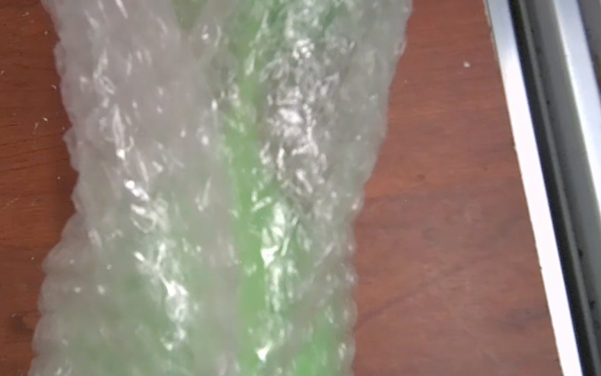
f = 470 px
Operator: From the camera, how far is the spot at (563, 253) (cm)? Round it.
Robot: ~20 cm.
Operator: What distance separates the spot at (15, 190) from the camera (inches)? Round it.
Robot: ~7 in.
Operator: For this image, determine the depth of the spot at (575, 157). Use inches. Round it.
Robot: ~8 in.
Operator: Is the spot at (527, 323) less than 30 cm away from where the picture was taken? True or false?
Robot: True.
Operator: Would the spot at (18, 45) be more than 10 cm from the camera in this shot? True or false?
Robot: True.
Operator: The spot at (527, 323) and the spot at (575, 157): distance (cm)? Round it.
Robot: ~6 cm.
